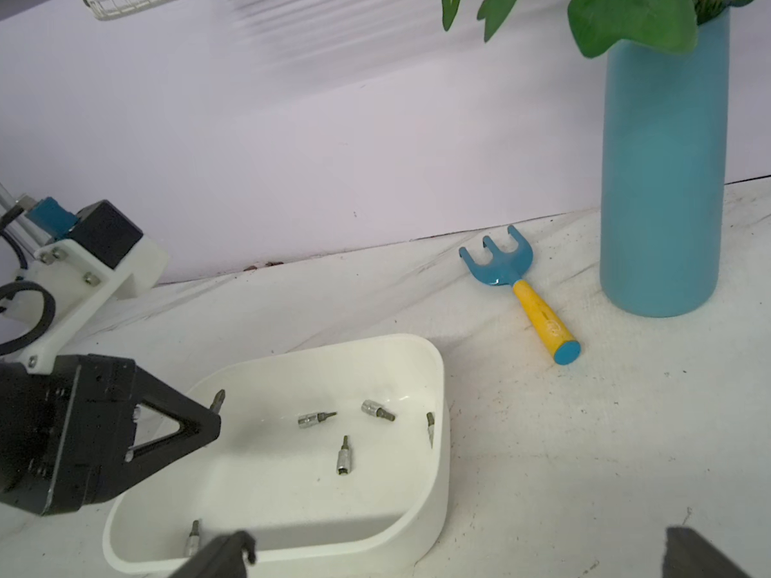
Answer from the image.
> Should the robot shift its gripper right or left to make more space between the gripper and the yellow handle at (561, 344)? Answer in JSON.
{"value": "left"}
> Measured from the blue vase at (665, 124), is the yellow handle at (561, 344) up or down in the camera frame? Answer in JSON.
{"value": "down"}
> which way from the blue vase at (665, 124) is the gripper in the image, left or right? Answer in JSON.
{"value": "left"}
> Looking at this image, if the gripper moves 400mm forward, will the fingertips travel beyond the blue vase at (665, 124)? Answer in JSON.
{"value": true}
